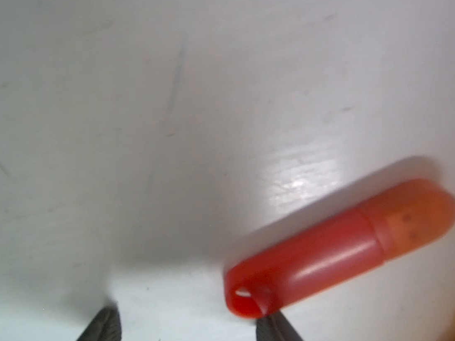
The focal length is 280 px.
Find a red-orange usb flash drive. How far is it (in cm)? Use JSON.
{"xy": [345, 249], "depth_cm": 7.3}
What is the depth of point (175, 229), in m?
0.08
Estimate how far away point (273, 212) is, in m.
0.07
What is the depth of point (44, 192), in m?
0.07
